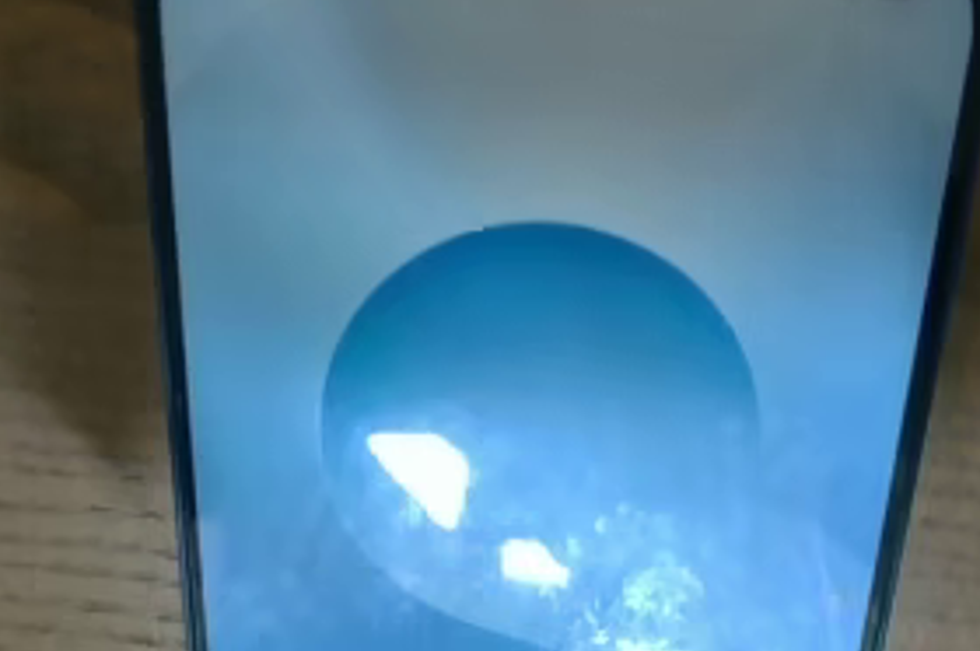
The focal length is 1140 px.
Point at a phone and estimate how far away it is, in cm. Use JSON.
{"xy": [565, 134], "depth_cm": 10.2}
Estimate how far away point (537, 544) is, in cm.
11.8
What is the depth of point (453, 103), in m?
0.102
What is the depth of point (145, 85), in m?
0.104
